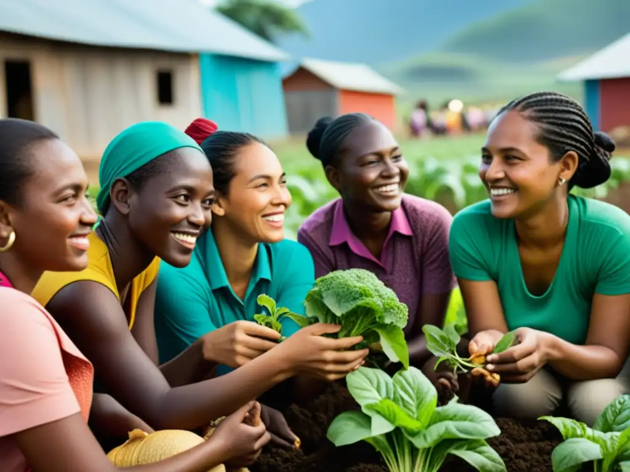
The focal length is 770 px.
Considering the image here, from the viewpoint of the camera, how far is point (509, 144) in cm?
284

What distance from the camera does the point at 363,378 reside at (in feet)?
7.77

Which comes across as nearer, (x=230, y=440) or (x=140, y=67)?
(x=230, y=440)

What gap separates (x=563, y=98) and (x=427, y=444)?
1439 mm

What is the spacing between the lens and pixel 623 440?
232 centimetres

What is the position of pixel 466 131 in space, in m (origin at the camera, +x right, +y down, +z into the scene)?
(6.70, -4.60, 33.88)

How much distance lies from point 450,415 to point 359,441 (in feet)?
2.05

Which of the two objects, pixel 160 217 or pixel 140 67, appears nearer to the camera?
pixel 160 217

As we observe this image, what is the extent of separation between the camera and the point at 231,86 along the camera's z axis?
58.2 ft

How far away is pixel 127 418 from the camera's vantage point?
2.45 meters

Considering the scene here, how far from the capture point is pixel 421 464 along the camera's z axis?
7.86 ft

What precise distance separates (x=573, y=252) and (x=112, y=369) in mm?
1751

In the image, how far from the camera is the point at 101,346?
2238mm

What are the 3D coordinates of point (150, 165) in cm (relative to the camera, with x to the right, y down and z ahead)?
(-51, -22, 238)

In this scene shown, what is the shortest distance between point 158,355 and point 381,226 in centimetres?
116

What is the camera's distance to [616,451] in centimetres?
233

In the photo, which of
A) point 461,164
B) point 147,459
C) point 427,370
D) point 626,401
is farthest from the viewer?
point 461,164

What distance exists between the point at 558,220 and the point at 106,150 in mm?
1683

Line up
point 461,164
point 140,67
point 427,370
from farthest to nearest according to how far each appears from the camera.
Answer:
point 140,67 → point 461,164 → point 427,370

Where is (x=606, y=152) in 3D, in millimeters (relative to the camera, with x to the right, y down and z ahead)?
(1158, -331, 3043)

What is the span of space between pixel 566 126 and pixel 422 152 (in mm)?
19088

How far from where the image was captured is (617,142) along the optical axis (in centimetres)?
2048

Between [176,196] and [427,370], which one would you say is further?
[427,370]
